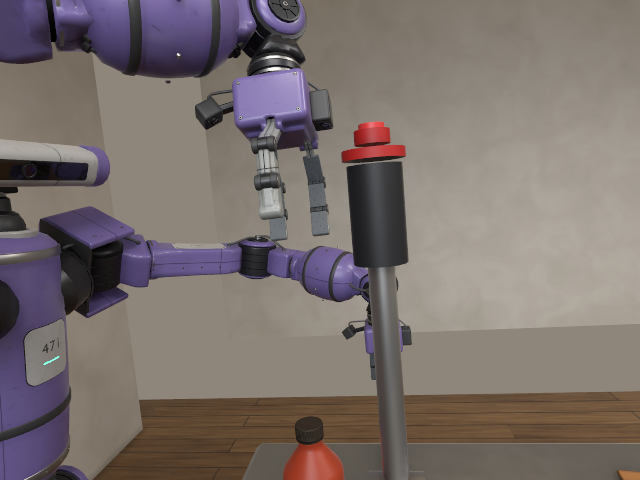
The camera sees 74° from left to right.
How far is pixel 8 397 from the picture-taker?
0.68 m

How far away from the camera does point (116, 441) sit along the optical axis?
2590 millimetres

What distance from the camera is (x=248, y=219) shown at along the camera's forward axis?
443.4cm

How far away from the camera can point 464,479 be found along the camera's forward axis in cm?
76.0

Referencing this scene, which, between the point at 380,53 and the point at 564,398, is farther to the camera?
the point at 380,53

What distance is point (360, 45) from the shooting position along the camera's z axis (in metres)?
4.09

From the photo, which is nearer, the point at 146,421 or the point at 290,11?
the point at 290,11

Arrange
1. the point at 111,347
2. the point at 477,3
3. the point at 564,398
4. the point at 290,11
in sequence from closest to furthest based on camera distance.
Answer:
the point at 290,11
the point at 111,347
the point at 564,398
the point at 477,3

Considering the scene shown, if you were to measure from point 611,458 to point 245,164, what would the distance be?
4.00 m

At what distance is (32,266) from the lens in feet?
2.28

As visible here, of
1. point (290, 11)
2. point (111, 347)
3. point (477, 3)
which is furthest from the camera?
point (477, 3)

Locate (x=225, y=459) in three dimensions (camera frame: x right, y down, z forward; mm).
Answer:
(-543, 1262, 2446)

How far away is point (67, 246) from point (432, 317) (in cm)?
390.1

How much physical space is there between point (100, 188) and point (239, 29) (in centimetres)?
249.8

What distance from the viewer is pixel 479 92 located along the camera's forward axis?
3.99m

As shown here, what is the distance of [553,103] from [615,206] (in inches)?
43.86

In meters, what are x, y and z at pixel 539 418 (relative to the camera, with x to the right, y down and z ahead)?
(1.335, 1.086, 2.589)

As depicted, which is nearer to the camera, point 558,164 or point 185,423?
point 185,423

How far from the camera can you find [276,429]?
2.72 meters

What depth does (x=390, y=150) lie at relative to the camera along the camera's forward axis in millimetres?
398

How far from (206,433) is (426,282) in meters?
2.49

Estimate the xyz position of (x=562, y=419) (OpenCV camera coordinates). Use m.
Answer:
(1.457, 1.079, 2.557)

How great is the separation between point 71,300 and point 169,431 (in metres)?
2.38
